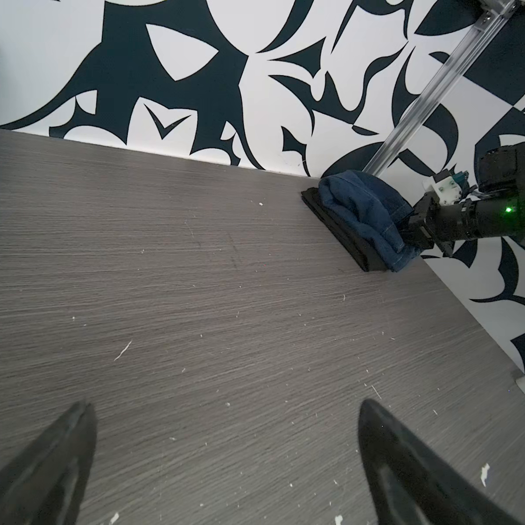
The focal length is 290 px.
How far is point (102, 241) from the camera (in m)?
0.357
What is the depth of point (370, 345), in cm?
42.2
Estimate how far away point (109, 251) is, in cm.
35.2
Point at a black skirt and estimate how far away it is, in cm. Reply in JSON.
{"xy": [342, 236], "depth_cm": 57.6}
